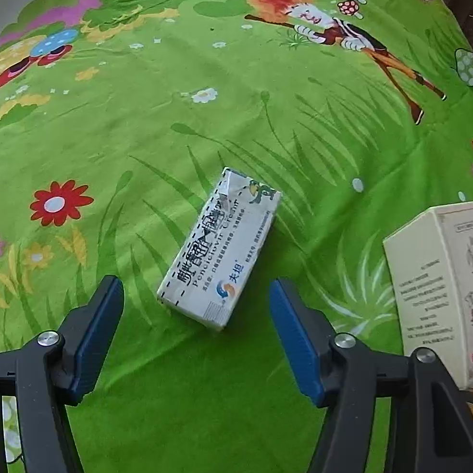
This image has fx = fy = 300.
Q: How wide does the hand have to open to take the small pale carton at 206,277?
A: around 1.3 in
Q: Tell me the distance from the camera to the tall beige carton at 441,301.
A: around 4.0 in
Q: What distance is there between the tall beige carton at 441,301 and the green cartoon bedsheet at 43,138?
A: around 10.5 in
